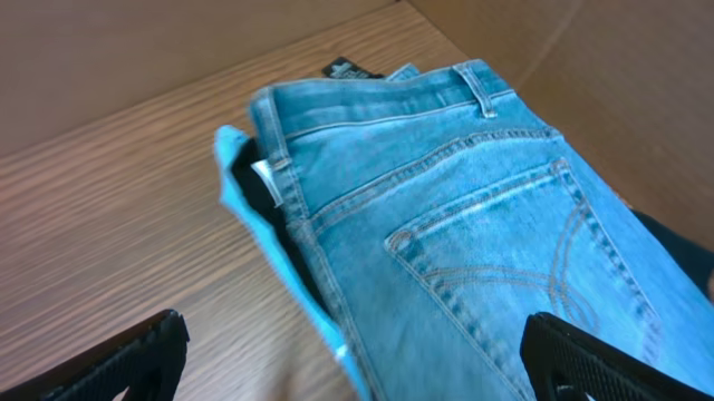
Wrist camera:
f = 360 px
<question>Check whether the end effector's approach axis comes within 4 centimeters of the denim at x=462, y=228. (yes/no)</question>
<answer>No</answer>
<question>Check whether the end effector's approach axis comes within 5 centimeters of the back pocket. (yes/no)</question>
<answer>No</answer>
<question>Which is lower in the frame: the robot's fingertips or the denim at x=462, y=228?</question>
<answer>The robot's fingertips</answer>
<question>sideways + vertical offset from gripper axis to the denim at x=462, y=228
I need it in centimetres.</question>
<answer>6.5 centimeters to the right, 3.6 centimeters down</answer>
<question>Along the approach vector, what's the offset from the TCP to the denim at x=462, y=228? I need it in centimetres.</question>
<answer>12.0 centimeters</answer>
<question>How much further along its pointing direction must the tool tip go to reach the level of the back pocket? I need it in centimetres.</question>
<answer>10.8 centimeters</answer>
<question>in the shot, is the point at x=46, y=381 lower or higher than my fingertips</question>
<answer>Lower</answer>
